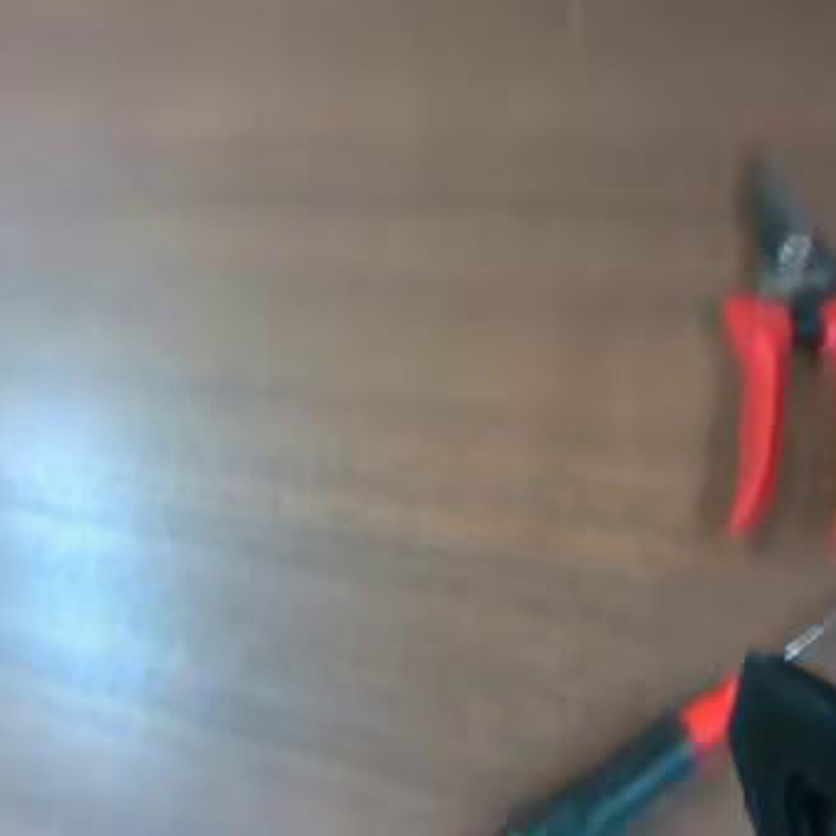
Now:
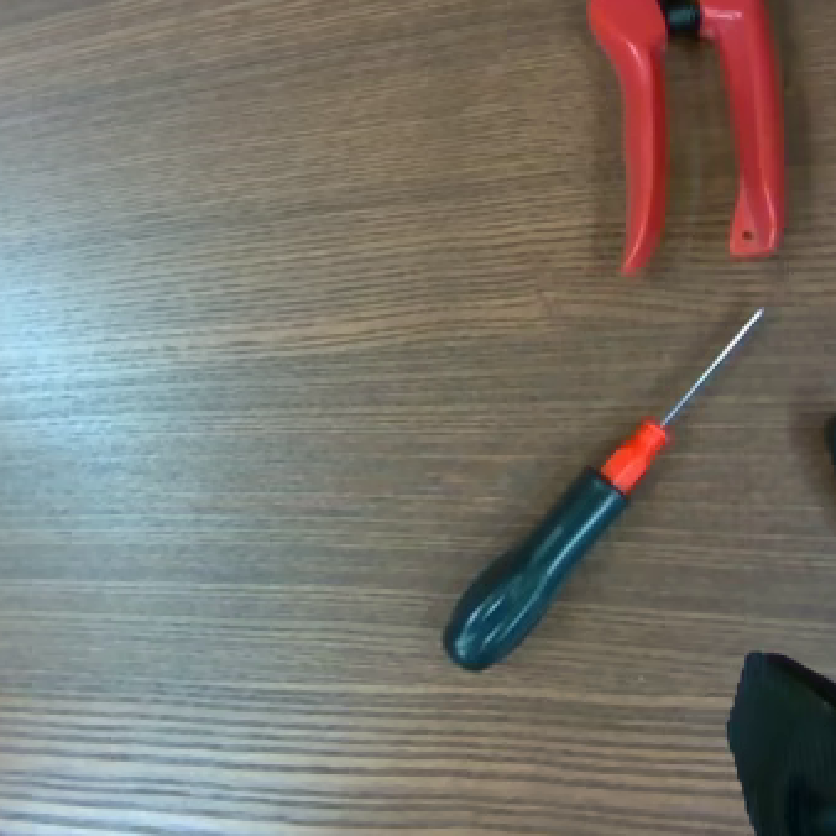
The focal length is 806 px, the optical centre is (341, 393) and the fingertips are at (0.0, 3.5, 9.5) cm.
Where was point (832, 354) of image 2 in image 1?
out of view
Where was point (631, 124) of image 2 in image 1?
[751, 403]
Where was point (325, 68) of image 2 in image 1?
[472, 301]
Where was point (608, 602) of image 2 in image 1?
out of view
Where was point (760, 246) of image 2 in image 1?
out of view
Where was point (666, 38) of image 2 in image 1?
[791, 343]
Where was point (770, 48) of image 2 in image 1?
out of view
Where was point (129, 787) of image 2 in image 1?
out of view
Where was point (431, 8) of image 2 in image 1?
[579, 275]
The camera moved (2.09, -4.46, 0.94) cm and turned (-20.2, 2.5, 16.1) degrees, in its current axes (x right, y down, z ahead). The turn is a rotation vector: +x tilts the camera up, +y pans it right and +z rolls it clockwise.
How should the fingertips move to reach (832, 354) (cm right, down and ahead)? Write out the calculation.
Match in image 1: out of view, so can't triangulate
Depth by eye ≈ 24.6 cm
Right of the camera ≈ 15.2 cm
Down from the camera ≈ -1.2 cm
From the fingertips = (right, down, depth) - fingertips = (15.2, -1.2, 24.6) - (0.0, 3.5, 9.5) = (15.2, -4.7, 15.1) cm
Between the fingers? no
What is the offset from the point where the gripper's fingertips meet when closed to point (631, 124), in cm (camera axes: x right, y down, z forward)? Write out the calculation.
Match in image 1: (751, 403)
Lens distortion: small
Without the rotation = (751, 403) rotated by (20.2, -2.5, -16.1) degrees = (685, -6)
Parallax in y = -6 - 124 = -130 px
Pixels from centre = -6 - 393 = -399 px
Depth = (focal length * move down - pixels from centre * move ahead) / parallax = (806 * (-4.46) - (-399) * 0.94) / (-130) = (-3594.76 - (-375.06)) / (-130) = -3219.7 / (-130) = 24.8 cm
Right of the camera = (x - centre x) * depth / focal length = (631 - 341) * 24.8 / 806 = 8.9 cm
Down from the camera = (y - centre y) * depth / focal length = (124 - 393) * 24.8 / 806 = -8.3 cm
From the fingertips = (right, down, depth) - fingertips = (8.9, -8.3, 24.8) - (0.0, 3.5, 9.5) = (8.9, -11.8, 15.3) cm
Between the fingers? no
